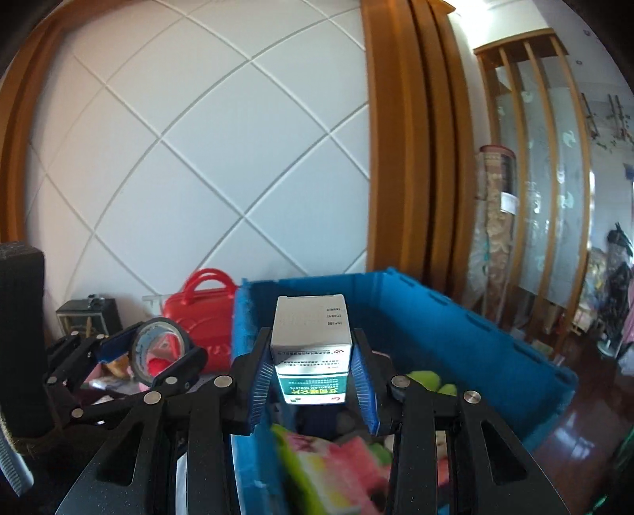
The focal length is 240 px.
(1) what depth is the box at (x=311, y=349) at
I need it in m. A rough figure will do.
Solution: 0.11 meters
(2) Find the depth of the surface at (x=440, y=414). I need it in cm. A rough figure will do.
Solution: 6 centimeters
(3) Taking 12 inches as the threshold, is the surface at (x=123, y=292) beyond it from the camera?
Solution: yes
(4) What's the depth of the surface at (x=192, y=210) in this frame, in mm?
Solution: 716 millimeters
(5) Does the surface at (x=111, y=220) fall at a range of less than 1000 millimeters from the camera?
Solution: yes
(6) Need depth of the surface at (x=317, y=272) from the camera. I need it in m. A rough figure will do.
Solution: 0.89 meters
